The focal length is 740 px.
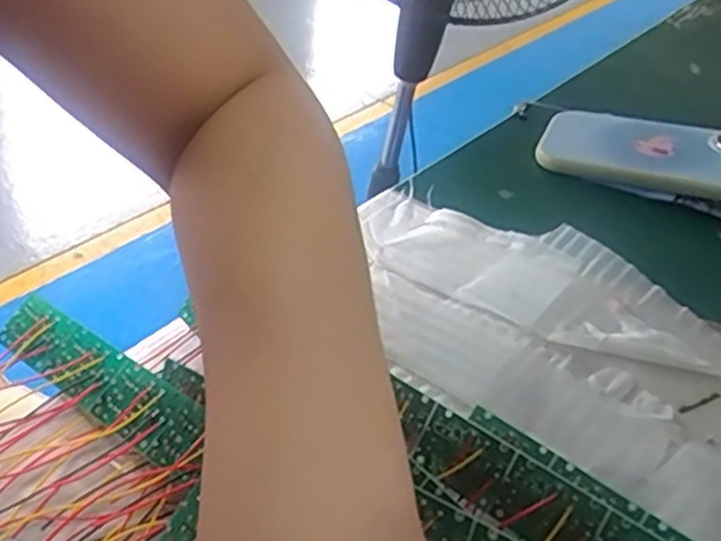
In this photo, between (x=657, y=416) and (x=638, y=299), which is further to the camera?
(x=638, y=299)

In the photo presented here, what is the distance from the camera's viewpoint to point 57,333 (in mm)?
308

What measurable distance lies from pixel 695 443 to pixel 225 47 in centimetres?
25.3

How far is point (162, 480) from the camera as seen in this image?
0.253 m

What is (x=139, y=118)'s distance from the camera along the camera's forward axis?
311 millimetres

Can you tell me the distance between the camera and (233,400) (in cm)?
20.3

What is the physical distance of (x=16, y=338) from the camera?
1.037ft

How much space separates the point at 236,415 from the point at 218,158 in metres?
0.126

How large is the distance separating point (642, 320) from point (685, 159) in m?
0.182

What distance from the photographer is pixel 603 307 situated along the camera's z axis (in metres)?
0.371

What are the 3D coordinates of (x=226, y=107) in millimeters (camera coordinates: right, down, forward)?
(-54, -66, 297)

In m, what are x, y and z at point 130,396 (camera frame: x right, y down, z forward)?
(-0.088, 0.048, 0.282)

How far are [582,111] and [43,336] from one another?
1.337ft

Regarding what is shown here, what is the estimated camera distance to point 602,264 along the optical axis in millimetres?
389

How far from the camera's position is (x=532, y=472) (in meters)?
0.261

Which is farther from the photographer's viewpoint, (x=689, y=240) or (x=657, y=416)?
(x=689, y=240)

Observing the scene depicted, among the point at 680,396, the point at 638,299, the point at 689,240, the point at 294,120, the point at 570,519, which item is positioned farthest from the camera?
the point at 689,240

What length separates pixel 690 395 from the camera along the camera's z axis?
1.098 feet

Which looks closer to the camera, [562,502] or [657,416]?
[562,502]

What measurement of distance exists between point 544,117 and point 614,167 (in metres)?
0.083

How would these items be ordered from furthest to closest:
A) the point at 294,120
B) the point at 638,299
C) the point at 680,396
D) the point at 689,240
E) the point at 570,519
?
the point at 689,240, the point at 638,299, the point at 680,396, the point at 294,120, the point at 570,519

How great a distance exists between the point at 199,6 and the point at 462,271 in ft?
0.609

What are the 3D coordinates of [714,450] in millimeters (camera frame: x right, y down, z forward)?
(147, 75, 309)
